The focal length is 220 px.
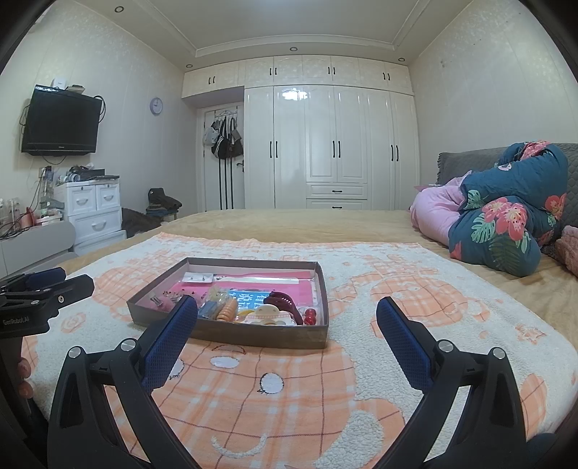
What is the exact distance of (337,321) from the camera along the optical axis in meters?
0.304

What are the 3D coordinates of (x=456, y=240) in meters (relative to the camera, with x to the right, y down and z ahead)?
(0.532, 0.010, 0.546)

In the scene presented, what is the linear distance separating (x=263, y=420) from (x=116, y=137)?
2459mm

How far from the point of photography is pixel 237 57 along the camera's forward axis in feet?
7.587

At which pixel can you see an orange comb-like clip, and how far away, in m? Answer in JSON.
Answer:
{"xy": [227, 311], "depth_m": 0.295}

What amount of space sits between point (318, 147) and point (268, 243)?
2285mm

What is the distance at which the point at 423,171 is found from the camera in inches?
96.59

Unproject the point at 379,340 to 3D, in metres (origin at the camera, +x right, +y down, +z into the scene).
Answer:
(0.120, 0.135, 0.248)

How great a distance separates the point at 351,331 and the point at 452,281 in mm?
301

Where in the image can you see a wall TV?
[61,125]

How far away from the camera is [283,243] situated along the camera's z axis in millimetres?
731

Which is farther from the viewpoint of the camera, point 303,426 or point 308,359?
point 308,359

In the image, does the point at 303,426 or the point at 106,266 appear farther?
the point at 106,266

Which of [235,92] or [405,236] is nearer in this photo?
[405,236]

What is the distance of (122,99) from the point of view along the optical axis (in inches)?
57.64

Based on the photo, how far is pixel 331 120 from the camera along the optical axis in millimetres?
2531

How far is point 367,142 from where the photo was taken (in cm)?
255.2

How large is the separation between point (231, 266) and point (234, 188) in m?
3.073

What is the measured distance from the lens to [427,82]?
6.060 feet
